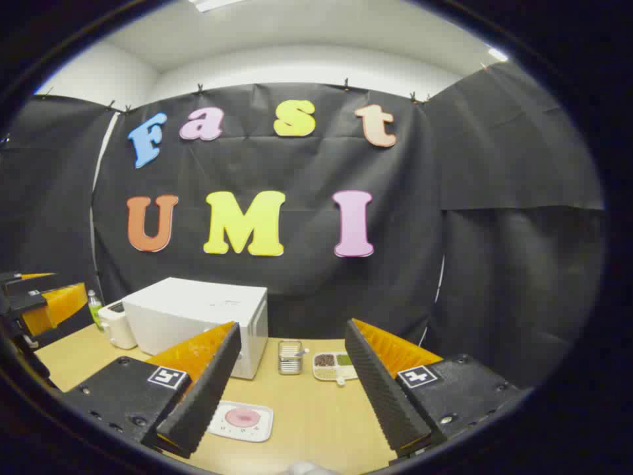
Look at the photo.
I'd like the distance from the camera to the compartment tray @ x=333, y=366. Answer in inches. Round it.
It's roughly 21 in from the lens.

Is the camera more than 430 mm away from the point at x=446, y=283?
Yes.

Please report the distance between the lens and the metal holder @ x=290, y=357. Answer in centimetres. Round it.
It's about 56 cm away.

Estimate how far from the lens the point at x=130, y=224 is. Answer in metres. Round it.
Looks like 0.67 m.

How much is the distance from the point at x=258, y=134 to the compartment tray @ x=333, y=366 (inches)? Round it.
Just about 42 in.

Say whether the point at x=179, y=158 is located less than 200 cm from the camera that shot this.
Yes.

